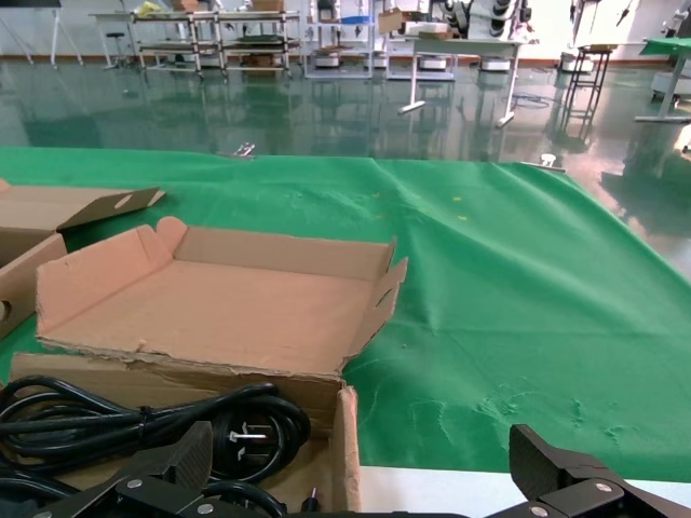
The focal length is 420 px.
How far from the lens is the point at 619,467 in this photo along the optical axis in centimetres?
25.2

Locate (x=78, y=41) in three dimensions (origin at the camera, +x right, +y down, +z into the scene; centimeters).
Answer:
(-333.3, -272.0, 517.1)

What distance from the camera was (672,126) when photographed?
3.072 meters

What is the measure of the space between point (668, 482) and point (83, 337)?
39.3cm

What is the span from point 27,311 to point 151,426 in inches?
8.34

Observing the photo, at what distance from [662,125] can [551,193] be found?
337.7 cm

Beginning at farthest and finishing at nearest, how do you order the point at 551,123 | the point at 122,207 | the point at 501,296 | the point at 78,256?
the point at 551,123
the point at 122,207
the point at 501,296
the point at 78,256

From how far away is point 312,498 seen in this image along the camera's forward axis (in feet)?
0.765

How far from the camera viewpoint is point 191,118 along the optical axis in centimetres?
349.2

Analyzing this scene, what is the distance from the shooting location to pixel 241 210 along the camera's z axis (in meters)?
0.556

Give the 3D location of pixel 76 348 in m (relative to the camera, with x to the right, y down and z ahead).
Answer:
(-0.193, 0.062, 0.298)

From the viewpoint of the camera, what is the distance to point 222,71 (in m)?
4.746

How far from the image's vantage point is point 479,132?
119.17 inches

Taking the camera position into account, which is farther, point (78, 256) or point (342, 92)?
point (342, 92)

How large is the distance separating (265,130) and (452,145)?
140.1cm

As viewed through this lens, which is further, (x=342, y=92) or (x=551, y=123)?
(x=342, y=92)

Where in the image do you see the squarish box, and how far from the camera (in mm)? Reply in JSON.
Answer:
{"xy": [217, 313], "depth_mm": 349}

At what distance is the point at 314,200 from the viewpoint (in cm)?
57.6
